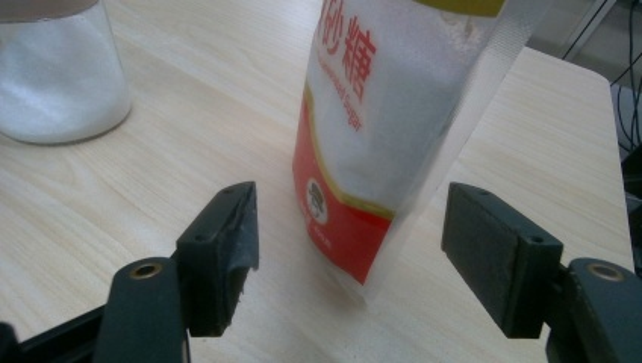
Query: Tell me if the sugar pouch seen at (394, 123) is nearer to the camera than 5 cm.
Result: no
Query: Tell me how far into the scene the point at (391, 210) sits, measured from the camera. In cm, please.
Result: ~11.9 cm
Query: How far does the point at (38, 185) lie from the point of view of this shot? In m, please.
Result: ~0.184 m
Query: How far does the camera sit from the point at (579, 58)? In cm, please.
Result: ~115.6 cm
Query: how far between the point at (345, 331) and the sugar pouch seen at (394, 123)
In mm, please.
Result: ~104 mm
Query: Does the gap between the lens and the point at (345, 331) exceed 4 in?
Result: yes
